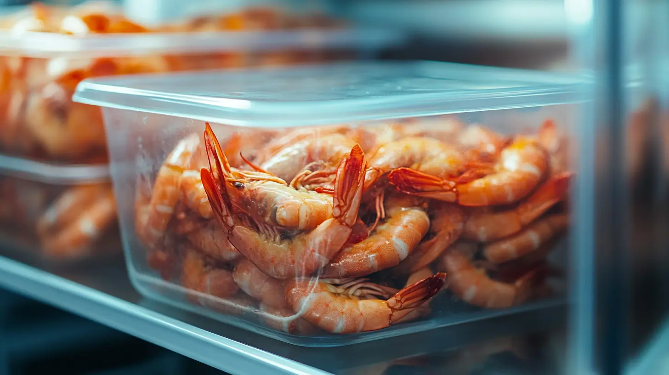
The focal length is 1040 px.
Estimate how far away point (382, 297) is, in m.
0.486
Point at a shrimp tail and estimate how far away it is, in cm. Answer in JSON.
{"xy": [349, 187], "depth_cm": 46.2}
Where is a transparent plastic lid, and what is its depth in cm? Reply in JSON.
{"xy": [330, 93], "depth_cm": 50.2}
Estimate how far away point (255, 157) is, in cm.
49.4
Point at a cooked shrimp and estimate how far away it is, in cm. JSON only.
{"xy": [302, 243], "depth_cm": 46.7}
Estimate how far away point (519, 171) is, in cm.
51.0
